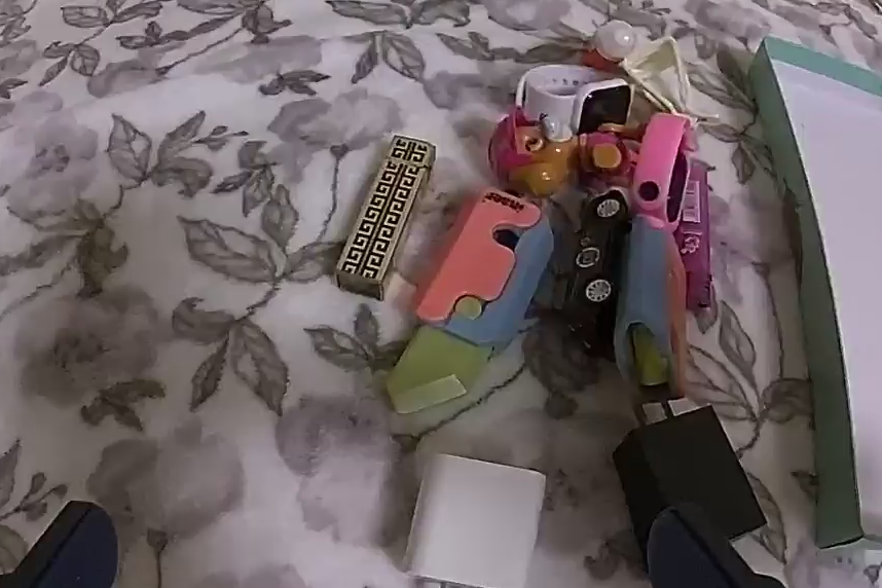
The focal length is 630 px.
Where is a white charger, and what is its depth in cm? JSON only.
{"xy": [475, 526], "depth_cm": 19.6}
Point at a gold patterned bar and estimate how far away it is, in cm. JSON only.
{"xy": [388, 216], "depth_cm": 26.6}
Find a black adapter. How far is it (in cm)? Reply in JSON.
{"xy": [691, 475], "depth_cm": 19.6}
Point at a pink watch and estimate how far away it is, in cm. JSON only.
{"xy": [665, 177], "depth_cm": 23.1}
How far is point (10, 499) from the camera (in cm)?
22.7
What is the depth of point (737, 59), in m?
0.333
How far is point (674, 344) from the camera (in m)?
0.208
